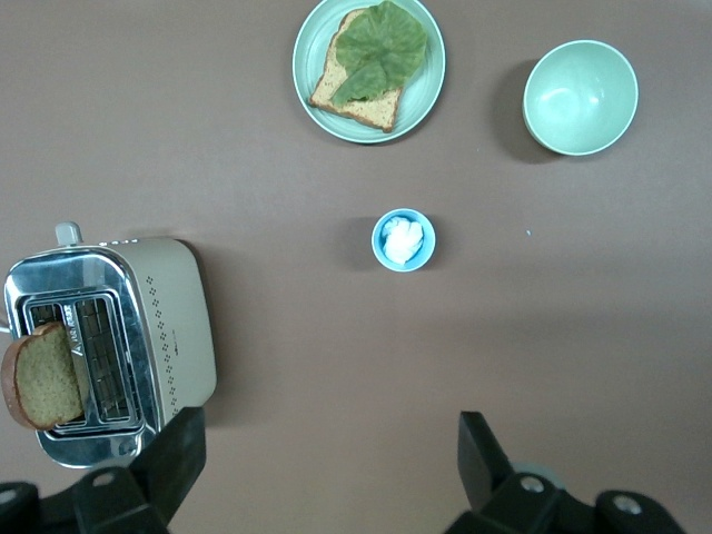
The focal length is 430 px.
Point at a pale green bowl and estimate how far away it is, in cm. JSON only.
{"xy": [582, 88], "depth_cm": 55.3}
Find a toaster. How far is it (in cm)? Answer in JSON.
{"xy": [127, 299], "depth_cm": 45.7}
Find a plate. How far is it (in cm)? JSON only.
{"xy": [319, 27], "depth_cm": 56.8}
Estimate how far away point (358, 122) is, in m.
0.582
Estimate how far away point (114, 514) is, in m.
0.093
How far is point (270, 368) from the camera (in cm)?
64.5
